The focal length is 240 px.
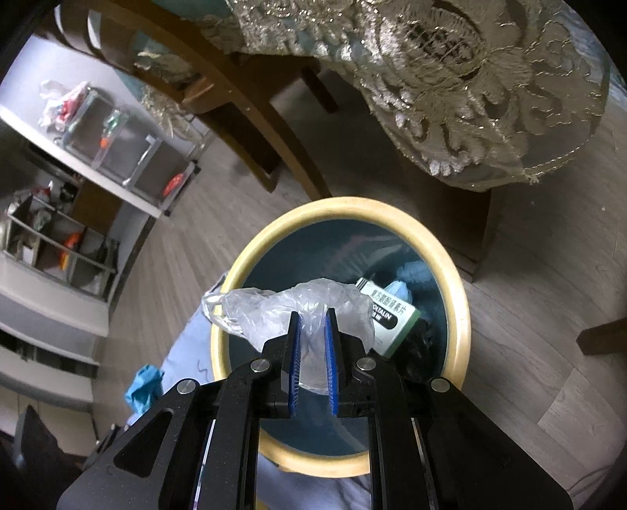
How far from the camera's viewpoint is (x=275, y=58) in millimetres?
247

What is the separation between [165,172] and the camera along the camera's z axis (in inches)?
46.28

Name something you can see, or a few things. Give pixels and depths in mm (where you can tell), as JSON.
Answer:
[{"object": "open bin", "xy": [455, 290], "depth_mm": 147}, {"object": "white medicine box", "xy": [392, 318], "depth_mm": 284}, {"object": "clear plastic bag", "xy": [267, 310]}]

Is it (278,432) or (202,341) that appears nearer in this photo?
(278,432)

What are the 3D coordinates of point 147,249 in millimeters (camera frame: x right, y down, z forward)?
(-1046, -63, 1250)

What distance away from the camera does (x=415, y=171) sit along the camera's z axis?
0.211 meters

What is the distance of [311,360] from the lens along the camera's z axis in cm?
11.6

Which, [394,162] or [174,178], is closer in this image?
[394,162]

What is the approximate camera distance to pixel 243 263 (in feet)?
0.894

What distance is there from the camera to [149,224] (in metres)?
1.418

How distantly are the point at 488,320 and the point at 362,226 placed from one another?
29.8 centimetres

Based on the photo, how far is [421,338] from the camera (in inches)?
10.19

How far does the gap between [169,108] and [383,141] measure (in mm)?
624

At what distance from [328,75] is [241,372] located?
1.236 metres

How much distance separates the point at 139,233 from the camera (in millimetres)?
1511

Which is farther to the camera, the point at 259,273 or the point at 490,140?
the point at 259,273

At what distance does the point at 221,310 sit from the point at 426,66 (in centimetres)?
19.0

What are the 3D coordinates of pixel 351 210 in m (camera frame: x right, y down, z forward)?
(0.035, -0.046, 0.222)
